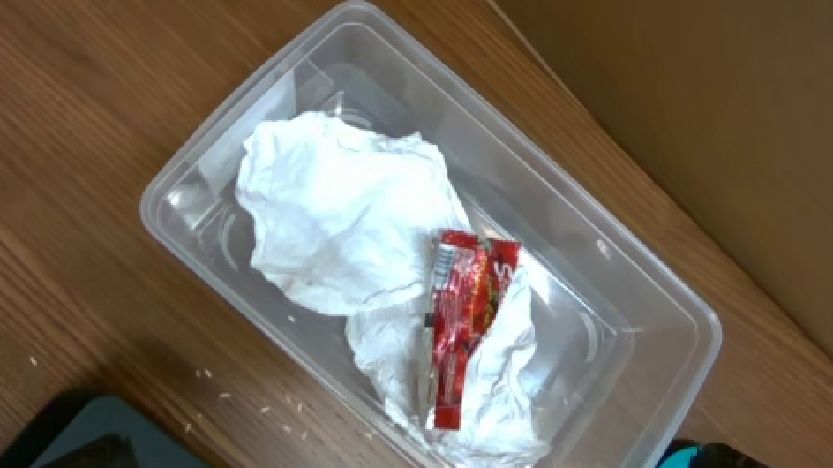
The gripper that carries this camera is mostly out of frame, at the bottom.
Input: What distance is the red wrapper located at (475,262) from the robot's fingertips? No need to be exact.
Output: Around 0.31 m
